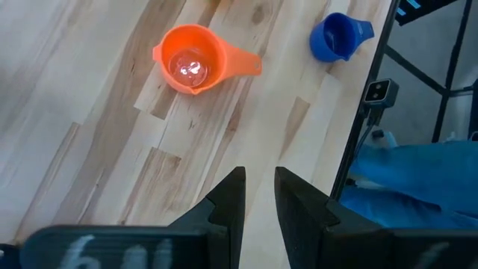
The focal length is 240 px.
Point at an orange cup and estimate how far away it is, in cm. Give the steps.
Location: (229, 62)
Edges: (196, 25), (215, 85)
Size in the image = √((215 − 196)² + (85 − 25)²) = 63 px
Actual size ≈ 7.9 cm
Depth = focal length × actual size / size in the image = 240 × 7.9 / 63 = 30.1 cm
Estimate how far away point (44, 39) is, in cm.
29.6
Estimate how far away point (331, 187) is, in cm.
44.1
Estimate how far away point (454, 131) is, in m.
1.960
